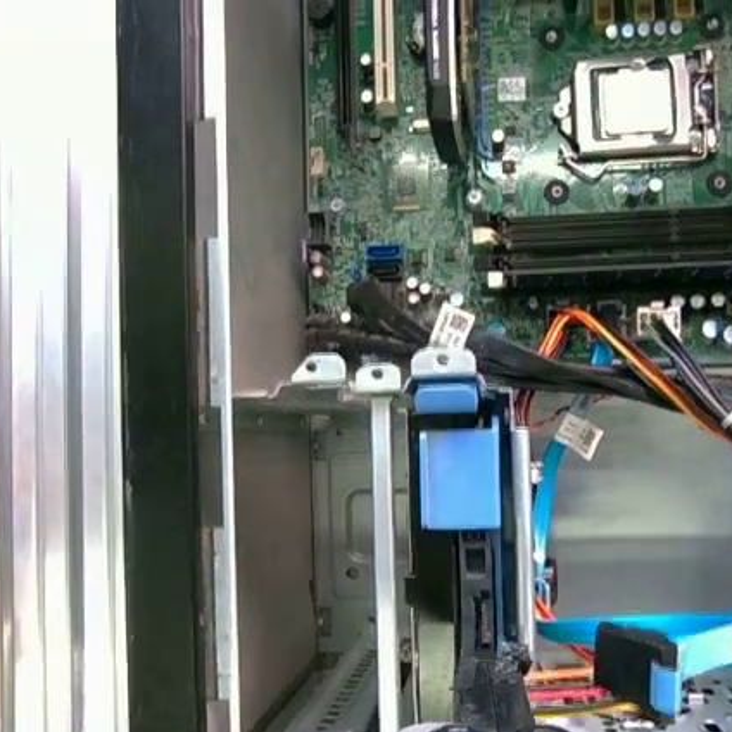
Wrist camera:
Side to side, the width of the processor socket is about 0.049 meters.
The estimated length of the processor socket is 0.075 meters.
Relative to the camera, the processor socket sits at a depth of 0.314 meters.
